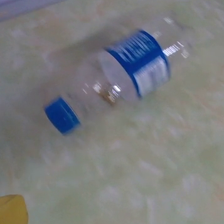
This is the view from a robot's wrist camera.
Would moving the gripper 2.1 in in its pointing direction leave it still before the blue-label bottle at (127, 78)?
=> yes
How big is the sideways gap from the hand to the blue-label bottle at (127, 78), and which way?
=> left 0.7 in
